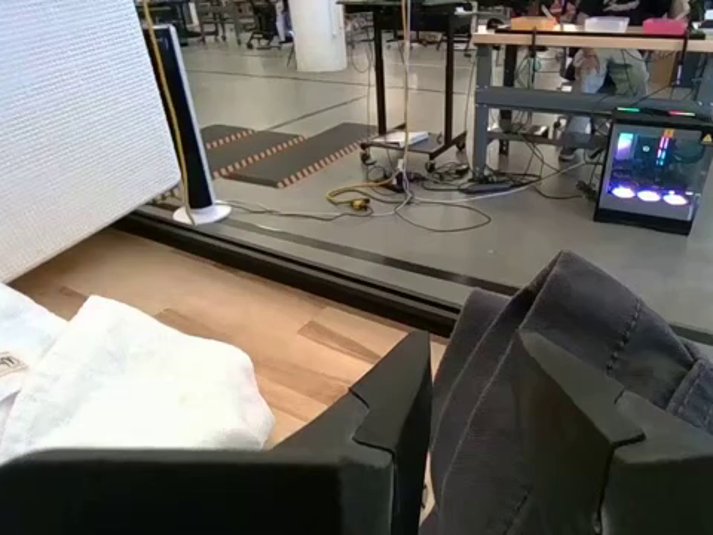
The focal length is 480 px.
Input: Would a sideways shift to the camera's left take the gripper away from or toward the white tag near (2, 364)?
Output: toward
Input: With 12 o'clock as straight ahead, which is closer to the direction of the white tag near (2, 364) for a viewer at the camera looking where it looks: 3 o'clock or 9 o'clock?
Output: 9 o'clock
